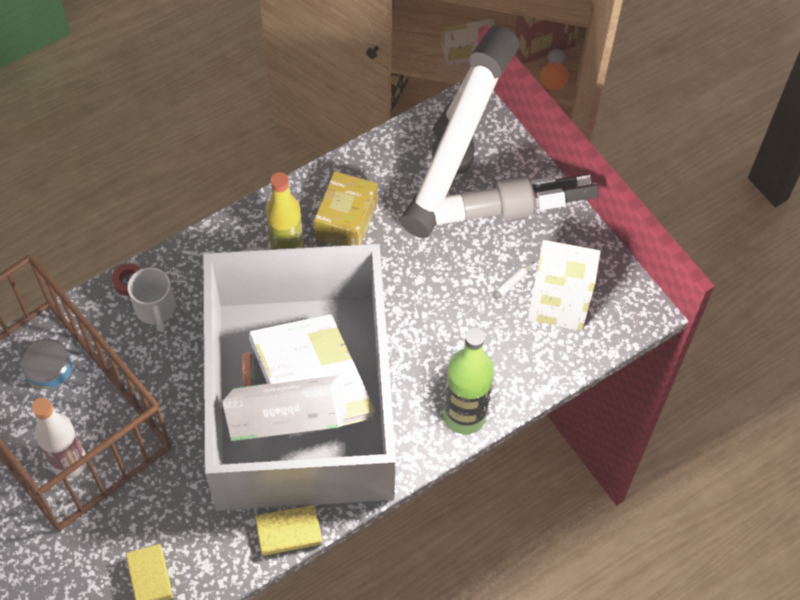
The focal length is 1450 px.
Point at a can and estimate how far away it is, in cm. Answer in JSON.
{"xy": [46, 363], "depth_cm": 251.0}
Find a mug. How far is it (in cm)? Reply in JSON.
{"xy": [152, 296], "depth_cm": 261.0}
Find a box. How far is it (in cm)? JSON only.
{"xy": [346, 210], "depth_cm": 262.7}
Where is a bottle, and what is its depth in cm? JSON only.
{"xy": [468, 386], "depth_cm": 232.7}
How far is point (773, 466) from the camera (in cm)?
347.5
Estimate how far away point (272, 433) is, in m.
2.329
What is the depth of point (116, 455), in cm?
234.1
